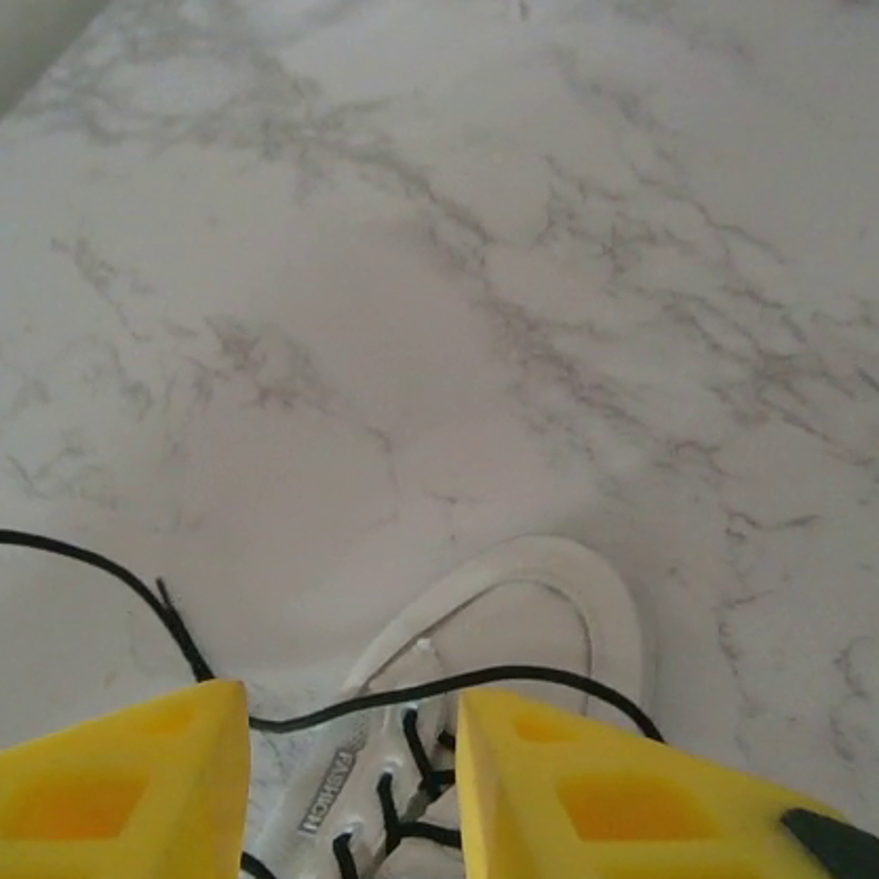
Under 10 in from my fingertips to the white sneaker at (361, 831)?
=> yes
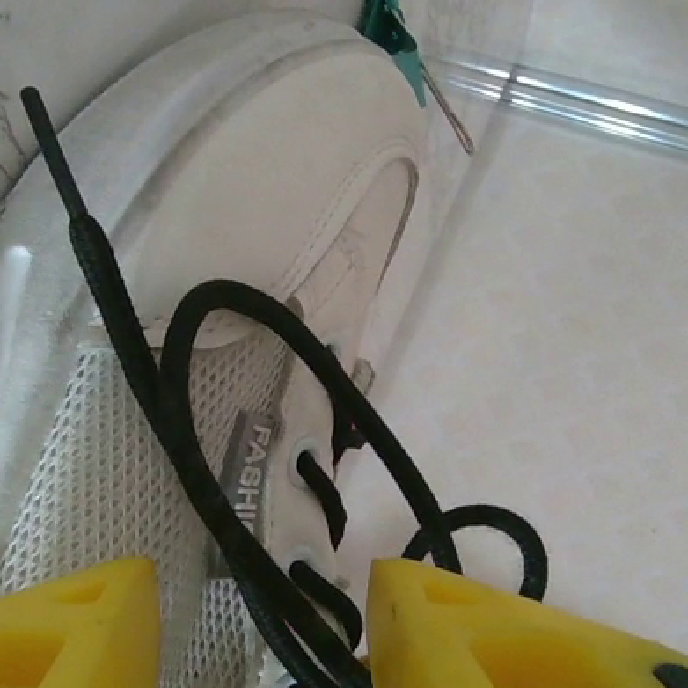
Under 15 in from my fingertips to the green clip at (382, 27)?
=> yes
